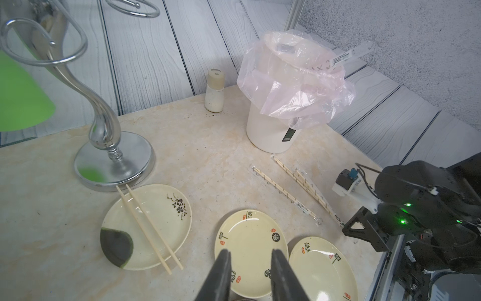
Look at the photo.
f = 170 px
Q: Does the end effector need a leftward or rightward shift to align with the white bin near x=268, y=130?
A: Right.
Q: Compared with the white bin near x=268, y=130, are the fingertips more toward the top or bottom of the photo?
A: Bottom.
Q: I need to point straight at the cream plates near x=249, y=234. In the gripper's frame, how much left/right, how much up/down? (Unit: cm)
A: Right by 0.7 cm and down by 20.9 cm.
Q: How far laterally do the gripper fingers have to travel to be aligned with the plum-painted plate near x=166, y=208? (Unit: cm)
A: Left by 16.6 cm.
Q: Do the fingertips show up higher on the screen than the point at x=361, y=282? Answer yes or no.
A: Yes.
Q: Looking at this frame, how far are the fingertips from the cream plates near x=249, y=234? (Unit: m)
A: 0.283 m.
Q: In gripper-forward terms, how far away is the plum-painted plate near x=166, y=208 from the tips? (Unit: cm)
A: 20.6 cm.
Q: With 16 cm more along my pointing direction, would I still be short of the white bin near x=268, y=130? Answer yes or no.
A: Yes.
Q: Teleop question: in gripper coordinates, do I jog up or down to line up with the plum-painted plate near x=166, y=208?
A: Down.
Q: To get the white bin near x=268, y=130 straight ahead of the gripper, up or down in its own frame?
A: Down.
